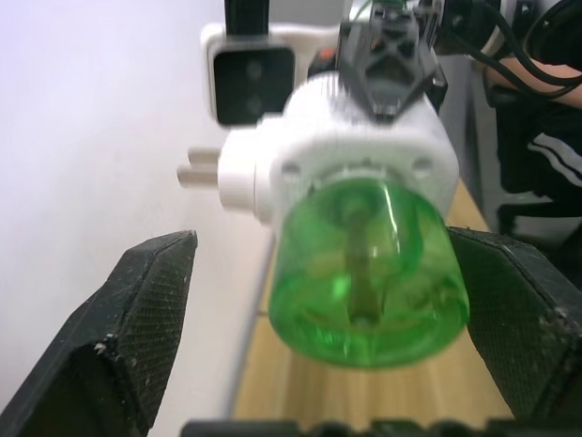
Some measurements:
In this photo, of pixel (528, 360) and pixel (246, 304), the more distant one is pixel (246, 304).
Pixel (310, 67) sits 179 millimeters from the camera.
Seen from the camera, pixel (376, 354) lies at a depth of 87 millimeters.
